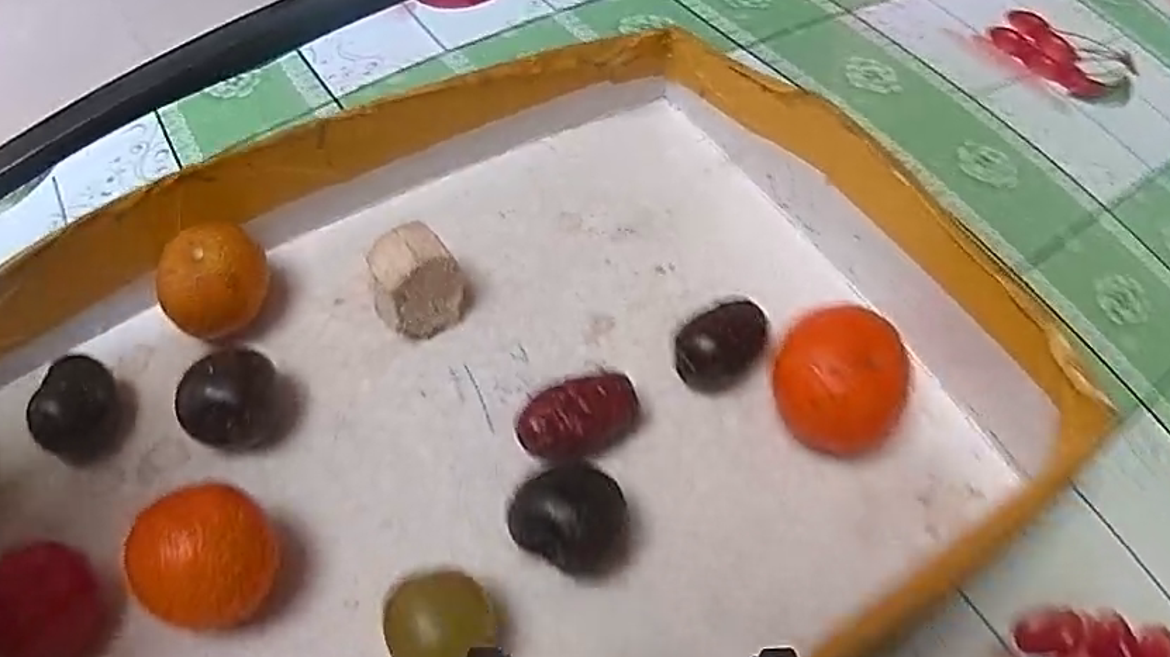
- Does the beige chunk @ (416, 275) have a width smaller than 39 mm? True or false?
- true
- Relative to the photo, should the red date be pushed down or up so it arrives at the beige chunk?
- up
